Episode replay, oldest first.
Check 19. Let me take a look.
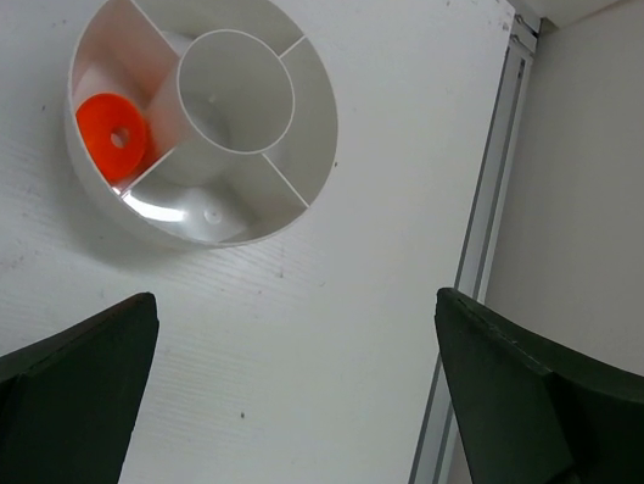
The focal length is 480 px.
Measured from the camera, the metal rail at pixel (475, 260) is 50.7 centimetres away.
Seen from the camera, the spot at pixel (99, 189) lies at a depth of 24.0 centimetres.
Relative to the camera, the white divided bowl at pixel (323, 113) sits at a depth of 29.4 centimetres.
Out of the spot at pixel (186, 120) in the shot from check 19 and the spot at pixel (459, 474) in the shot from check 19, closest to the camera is the spot at pixel (186, 120) in the shot from check 19.
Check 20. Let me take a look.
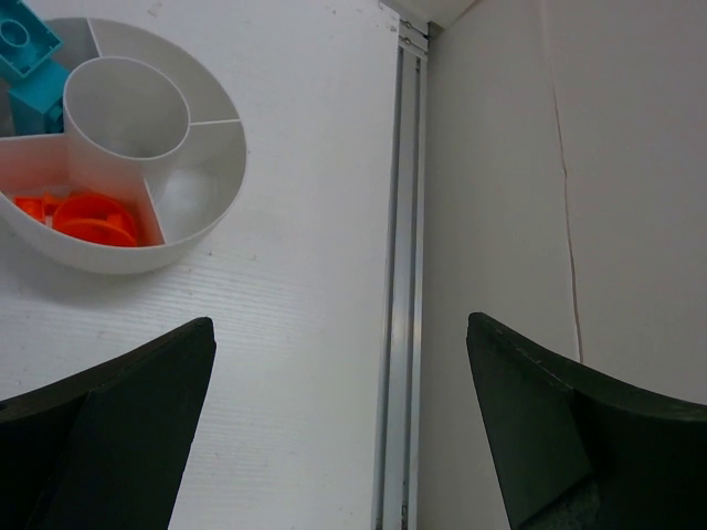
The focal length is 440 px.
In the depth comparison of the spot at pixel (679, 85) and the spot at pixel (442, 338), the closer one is the spot at pixel (679, 85).
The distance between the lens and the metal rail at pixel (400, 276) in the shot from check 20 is 48.8 centimetres.
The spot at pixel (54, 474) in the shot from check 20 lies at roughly 7.0 centimetres from the camera.
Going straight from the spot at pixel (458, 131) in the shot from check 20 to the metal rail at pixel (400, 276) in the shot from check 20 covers 20.2 centimetres.
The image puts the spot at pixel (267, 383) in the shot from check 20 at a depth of 36.1 centimetres.
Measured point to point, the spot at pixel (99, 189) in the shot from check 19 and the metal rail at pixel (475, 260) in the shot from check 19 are 38.5 centimetres apart.
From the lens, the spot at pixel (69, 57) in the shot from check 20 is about 25.5 centimetres away.
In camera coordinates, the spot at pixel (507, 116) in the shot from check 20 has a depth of 48.7 centimetres.
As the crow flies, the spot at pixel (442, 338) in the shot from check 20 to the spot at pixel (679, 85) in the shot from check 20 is 30.5 centimetres.
